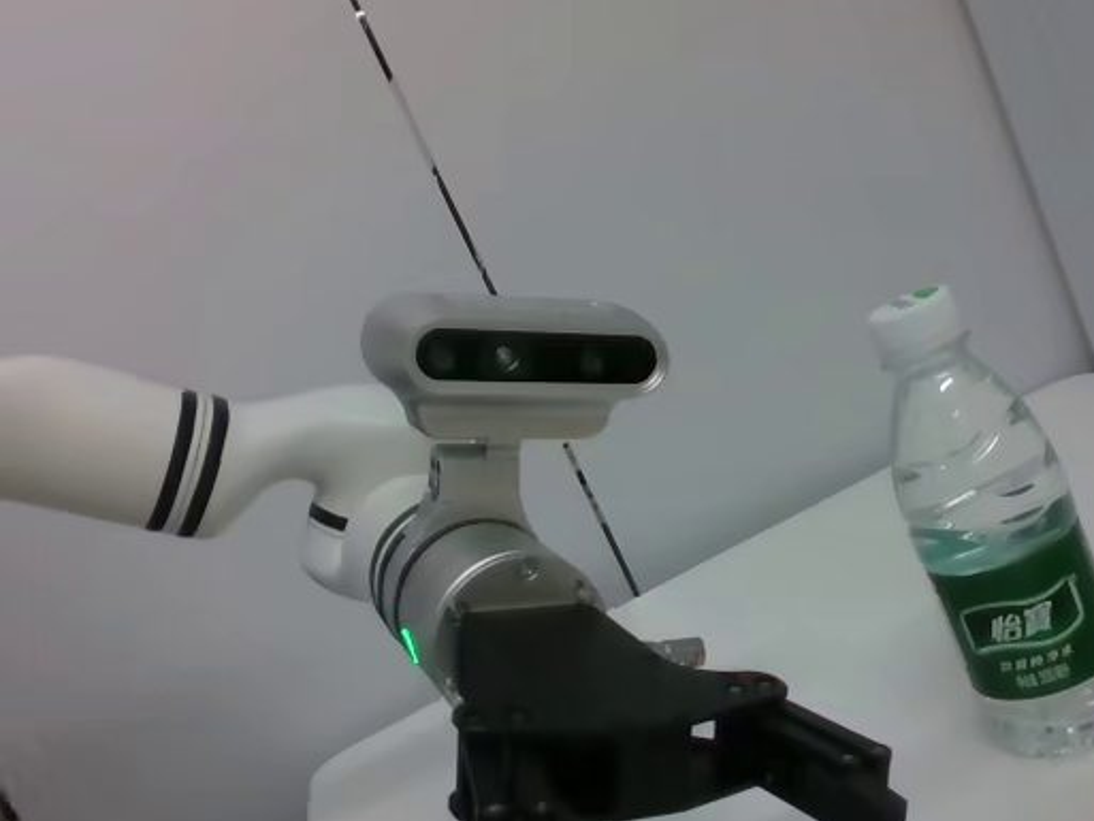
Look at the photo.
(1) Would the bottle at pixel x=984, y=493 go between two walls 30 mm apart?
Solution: nope
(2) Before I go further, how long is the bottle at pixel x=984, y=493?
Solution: approx. 180 mm
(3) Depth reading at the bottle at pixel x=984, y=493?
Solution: approx. 457 mm
